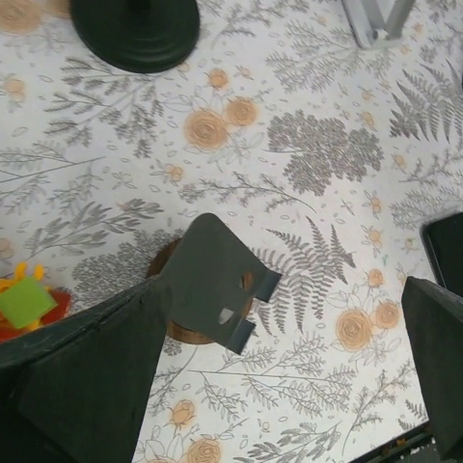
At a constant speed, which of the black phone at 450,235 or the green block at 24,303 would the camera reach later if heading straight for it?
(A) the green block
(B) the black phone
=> (B)
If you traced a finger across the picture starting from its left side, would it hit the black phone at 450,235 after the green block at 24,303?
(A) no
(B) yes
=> (B)
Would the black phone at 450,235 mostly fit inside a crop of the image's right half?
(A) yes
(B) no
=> (A)
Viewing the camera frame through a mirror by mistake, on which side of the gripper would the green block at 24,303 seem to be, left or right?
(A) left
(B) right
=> (B)
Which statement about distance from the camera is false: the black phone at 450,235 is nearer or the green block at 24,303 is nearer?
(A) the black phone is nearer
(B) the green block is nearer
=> (A)
